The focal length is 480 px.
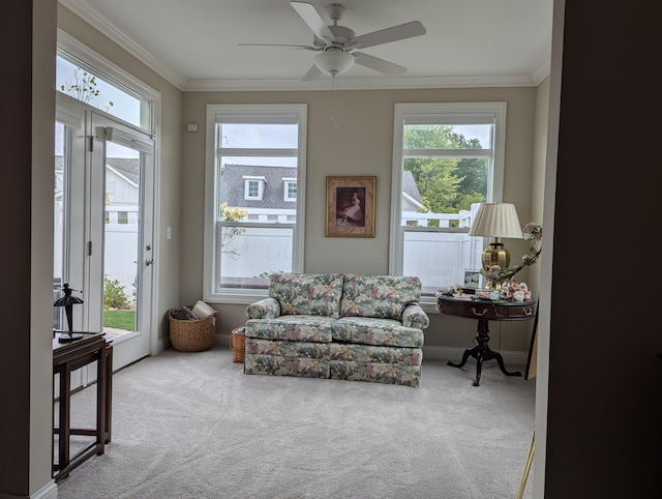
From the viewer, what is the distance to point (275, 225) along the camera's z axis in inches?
202

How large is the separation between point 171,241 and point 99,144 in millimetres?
1456

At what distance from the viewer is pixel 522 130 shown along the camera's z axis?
15.4ft

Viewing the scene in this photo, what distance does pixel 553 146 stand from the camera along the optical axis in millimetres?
1660

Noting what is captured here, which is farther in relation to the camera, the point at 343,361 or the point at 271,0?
the point at 343,361

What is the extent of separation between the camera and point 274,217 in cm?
514

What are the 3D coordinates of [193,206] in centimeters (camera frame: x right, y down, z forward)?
(-147, -46, 519)

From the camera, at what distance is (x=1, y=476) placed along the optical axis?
6.40ft

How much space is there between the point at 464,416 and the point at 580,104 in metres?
2.34

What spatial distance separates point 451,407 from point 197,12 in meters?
3.35

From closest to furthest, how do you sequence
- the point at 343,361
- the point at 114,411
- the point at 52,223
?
1. the point at 52,223
2. the point at 114,411
3. the point at 343,361

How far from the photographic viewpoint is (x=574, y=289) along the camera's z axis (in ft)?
5.36

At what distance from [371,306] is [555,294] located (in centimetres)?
291

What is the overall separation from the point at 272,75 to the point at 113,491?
3.89m

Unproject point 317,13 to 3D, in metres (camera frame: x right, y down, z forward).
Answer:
(-0.08, -1.35, 2.79)

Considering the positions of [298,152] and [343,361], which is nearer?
[343,361]

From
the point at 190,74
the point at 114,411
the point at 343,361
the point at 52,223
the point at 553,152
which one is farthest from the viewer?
the point at 190,74

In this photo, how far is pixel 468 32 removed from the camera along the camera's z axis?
369 centimetres

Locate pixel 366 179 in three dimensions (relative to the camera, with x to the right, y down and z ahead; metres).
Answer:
(0.36, -0.70, 4.88)

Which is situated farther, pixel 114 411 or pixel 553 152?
pixel 114 411

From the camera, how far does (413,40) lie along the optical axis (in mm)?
3875

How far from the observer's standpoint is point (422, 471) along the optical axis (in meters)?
2.48

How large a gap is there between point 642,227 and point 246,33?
322cm
